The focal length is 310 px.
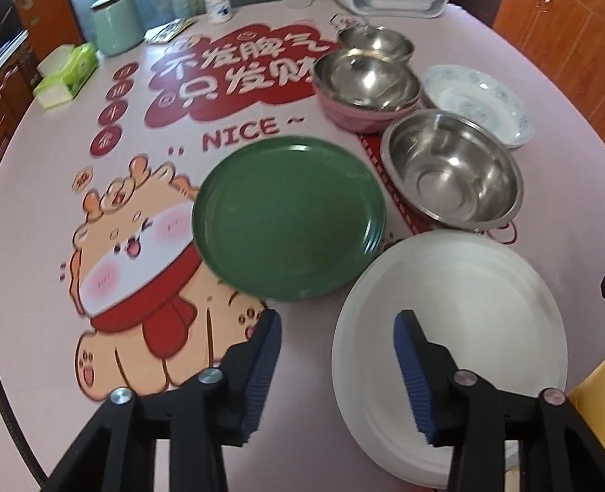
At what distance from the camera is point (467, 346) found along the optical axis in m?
0.230

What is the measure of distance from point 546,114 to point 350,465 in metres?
0.597

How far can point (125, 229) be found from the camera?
29.2cm

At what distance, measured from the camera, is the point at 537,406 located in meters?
0.057

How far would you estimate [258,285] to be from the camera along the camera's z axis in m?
0.256

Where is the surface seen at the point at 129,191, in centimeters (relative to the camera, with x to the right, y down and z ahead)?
(-20.2, -6.2, 31.5)

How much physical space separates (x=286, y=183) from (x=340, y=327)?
0.489 feet

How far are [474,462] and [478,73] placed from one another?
515mm

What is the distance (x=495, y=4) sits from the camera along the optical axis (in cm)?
173.7

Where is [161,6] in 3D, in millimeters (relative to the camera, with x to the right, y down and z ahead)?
(-356, -561, 516)

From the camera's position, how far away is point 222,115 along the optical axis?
0.363 metres

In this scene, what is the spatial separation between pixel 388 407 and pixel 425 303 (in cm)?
9.4

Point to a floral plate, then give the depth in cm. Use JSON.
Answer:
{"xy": [477, 102], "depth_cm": 36.8}

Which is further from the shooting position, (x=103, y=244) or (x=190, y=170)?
(x=190, y=170)

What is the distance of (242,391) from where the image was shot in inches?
2.98

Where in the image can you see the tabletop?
(23, 221)

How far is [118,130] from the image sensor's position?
1.196 feet

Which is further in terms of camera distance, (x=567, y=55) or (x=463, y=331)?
(x=567, y=55)

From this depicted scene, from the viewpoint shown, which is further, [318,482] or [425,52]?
[425,52]
